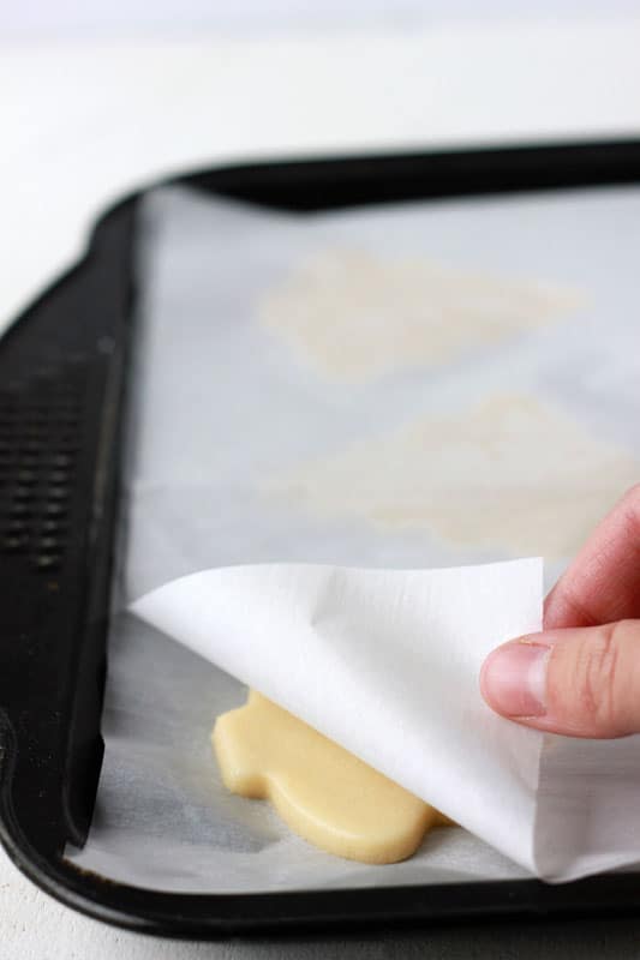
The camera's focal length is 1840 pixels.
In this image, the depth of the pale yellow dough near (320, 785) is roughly 34 centimeters.
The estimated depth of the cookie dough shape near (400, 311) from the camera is 51 centimeters.
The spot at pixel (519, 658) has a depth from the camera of 33 centimeters.
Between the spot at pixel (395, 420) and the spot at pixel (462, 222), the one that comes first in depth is the spot at pixel (395, 420).
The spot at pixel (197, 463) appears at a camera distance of 45 centimeters.
